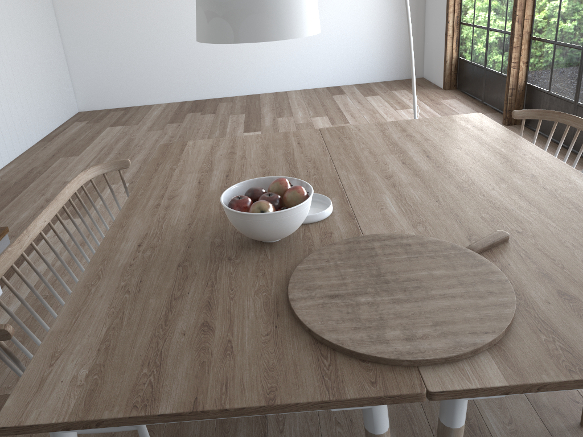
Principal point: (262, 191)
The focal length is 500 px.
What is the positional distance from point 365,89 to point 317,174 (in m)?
5.25

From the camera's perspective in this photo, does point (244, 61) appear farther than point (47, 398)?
Yes

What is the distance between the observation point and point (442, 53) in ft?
21.9

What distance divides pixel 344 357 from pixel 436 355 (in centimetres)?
20

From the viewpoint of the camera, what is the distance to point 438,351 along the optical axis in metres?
1.13

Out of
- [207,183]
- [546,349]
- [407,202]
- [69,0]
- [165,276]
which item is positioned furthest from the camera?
[69,0]

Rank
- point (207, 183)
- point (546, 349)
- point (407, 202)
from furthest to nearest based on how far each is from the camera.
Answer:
point (207, 183) > point (407, 202) > point (546, 349)

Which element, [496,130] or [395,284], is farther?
[496,130]

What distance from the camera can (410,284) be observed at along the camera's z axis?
1.38 meters

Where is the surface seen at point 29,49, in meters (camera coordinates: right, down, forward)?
(-2.91, -1.77, 6.28)

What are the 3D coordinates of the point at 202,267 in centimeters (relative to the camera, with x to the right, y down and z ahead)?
(-19, 24, 161)

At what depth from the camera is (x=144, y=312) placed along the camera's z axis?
1.41m

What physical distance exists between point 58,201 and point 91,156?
11.4 feet

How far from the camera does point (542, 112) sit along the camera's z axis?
2.63 meters

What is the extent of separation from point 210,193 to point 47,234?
2.10m

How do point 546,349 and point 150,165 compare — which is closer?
point 546,349

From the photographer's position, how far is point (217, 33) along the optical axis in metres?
1.65

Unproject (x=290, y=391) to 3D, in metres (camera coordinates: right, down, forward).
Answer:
(0.06, 0.43, 1.09)

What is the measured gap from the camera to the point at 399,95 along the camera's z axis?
21.8 ft

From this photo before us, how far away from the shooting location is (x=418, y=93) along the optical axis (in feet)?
21.8

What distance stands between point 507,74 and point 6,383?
15.9 ft

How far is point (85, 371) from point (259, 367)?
0.42 meters

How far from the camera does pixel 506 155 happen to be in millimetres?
2245
